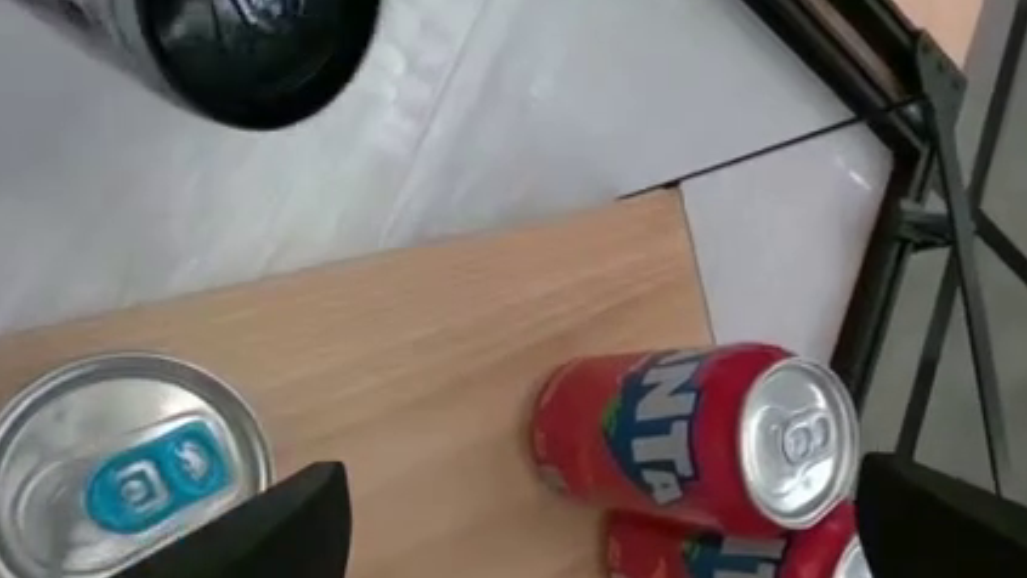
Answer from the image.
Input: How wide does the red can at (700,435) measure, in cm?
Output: Around 5.8 centimetres across.
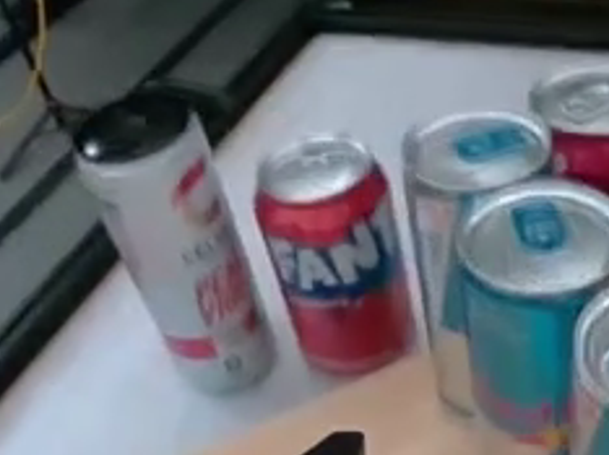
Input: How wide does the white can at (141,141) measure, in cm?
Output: Around 5.1 centimetres across.
